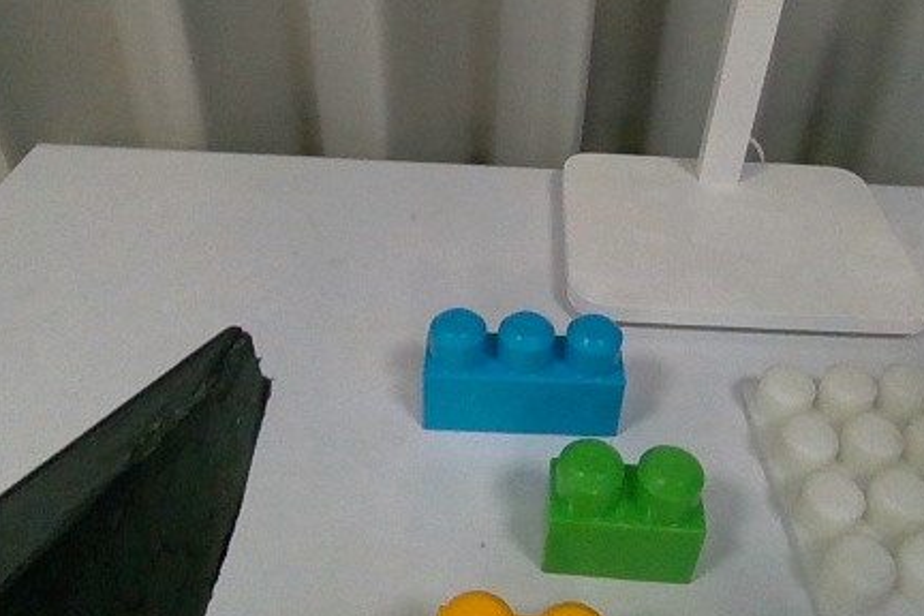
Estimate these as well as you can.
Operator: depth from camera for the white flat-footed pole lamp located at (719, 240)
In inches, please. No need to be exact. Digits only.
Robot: 22
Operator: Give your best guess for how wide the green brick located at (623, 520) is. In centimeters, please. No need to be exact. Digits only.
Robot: 6
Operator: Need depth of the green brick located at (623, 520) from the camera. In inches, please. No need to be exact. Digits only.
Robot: 14
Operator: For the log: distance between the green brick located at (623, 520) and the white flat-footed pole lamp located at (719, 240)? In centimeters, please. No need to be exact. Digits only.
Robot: 25
